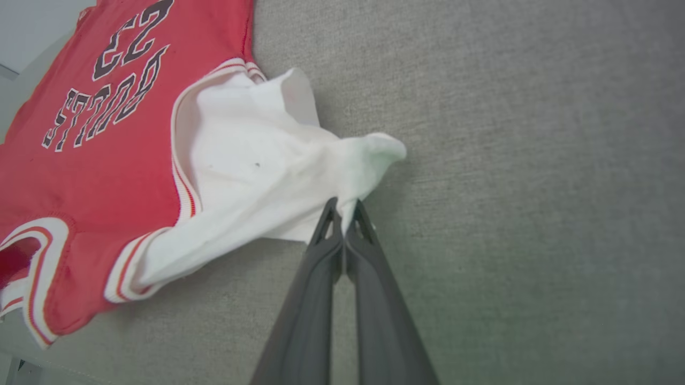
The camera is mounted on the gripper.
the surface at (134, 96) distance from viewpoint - 18.5 cm
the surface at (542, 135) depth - 10.2 cm
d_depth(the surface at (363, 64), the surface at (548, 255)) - 4.4 cm
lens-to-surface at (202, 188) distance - 14.1 cm
